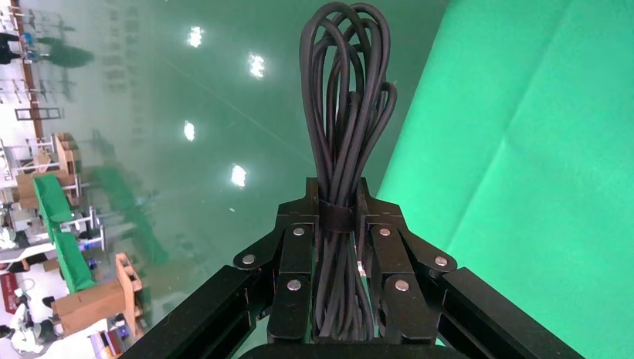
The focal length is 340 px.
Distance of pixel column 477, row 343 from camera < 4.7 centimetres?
no
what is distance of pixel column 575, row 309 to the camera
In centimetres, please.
34.0 centimetres or so.
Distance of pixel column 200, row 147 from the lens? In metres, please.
0.833 metres or so.
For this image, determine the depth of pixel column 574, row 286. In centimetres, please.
Looks like 33.6 centimetres.
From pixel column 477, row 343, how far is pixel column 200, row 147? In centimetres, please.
About 82.3 centimetres, straight-line.
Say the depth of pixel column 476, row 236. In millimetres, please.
Its depth is about 396 millimetres.
